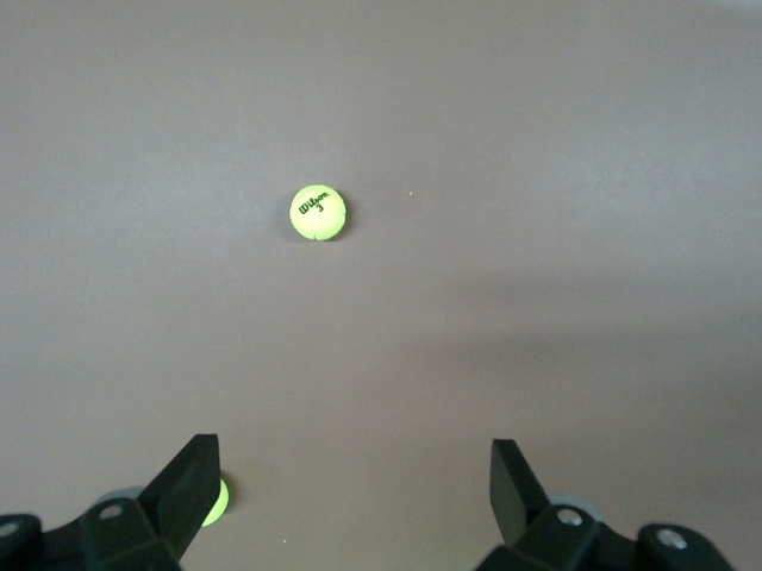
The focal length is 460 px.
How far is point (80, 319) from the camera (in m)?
0.62
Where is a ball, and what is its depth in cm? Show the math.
Pixel: (318, 208)
Edges: (289, 212), (345, 212)
Span in pixels = 345 - 289 = 56 px
Real span: about 6.8 cm
Distance = focal length * real span / span in pixels = 460 * 6.8 / 56 = 55.9 cm
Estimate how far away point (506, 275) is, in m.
0.63
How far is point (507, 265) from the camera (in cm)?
62.6
